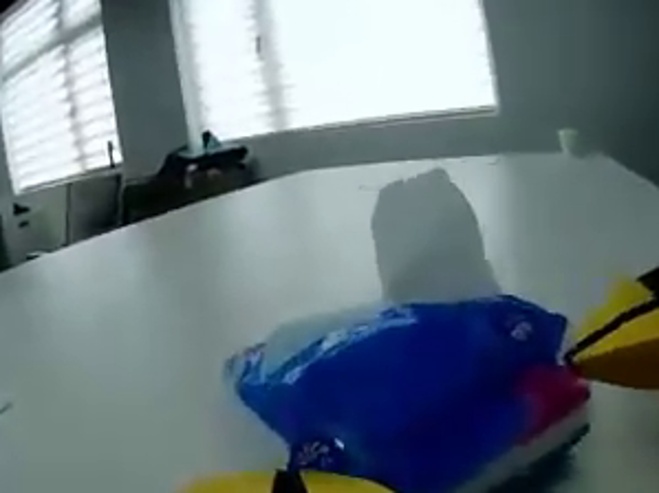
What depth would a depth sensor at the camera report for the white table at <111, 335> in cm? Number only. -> 39.1
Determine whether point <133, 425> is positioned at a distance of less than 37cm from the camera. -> yes
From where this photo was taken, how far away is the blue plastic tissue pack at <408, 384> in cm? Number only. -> 13.5
